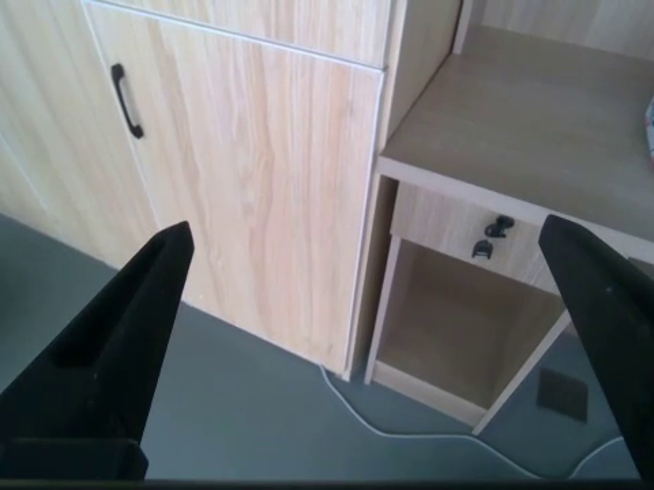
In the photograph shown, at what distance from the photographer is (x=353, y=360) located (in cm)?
94.3

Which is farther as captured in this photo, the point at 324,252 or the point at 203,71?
the point at 324,252

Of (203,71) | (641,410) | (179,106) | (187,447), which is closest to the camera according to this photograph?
(641,410)

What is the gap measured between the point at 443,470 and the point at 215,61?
2.910ft

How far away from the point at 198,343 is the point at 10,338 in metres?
0.458

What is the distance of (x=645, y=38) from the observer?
716mm

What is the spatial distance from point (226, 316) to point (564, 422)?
0.804 metres

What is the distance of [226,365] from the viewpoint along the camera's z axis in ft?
3.459

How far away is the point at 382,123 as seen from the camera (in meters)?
0.535

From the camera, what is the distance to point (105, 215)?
0.963 m

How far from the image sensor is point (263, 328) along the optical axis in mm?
989

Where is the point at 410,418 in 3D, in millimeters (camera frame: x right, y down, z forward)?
(188, 391, 1002)

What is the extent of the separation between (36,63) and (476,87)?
2.250 feet

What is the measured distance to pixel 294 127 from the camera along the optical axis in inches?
22.67

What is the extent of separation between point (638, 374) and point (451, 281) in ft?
3.390

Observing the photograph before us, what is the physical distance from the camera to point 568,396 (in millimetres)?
1045

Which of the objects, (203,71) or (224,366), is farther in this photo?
(224,366)

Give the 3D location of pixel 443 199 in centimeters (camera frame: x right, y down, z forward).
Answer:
(14.6, -5.6, 56.5)

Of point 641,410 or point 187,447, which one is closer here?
point 641,410

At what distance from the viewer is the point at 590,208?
507 millimetres

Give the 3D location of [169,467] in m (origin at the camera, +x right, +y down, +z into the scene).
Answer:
(-0.325, 0.460, 0.912)

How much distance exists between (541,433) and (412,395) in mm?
297

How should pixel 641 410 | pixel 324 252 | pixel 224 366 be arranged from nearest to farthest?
pixel 641 410 → pixel 324 252 → pixel 224 366
